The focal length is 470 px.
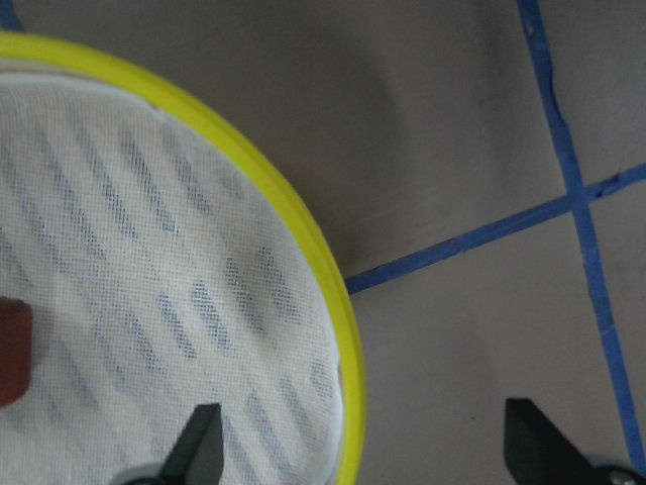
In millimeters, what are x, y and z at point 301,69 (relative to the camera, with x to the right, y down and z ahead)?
(-11, -87, 233)

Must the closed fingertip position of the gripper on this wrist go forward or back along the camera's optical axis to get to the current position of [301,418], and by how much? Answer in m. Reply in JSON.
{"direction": "forward", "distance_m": 0.055}

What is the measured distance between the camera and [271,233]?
0.203 metres

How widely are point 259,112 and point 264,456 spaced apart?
0.552ft

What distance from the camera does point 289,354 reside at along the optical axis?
213 millimetres

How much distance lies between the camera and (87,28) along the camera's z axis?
22.6cm

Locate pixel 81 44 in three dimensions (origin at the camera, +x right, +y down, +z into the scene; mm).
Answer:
(-118, -97, 227)

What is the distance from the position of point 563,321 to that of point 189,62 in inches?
9.81

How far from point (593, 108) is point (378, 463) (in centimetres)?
23.6

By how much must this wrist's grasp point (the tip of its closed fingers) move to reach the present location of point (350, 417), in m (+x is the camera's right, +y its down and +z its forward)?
(-0.002, 0.009, 0.019)

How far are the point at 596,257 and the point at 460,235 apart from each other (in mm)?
80

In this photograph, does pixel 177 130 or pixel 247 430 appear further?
pixel 247 430

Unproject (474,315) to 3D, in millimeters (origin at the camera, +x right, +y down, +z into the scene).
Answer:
(86, 41, 268)

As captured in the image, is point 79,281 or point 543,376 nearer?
point 79,281

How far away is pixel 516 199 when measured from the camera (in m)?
0.253

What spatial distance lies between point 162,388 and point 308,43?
0.182 m

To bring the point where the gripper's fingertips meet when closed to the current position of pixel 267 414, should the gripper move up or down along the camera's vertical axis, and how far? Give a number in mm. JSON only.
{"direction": "down", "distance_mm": 23}

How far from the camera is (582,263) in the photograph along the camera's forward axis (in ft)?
0.866

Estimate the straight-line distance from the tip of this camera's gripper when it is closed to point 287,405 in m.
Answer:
0.066

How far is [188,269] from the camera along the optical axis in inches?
8.38

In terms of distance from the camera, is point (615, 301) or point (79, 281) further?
point (615, 301)

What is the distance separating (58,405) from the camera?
0.740 ft

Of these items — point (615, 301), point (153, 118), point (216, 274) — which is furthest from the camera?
point (615, 301)

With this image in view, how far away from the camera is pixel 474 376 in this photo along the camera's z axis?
27.7cm

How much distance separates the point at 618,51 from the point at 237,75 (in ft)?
0.634

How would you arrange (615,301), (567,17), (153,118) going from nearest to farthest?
(153,118) → (567,17) → (615,301)

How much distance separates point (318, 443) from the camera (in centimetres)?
21.3
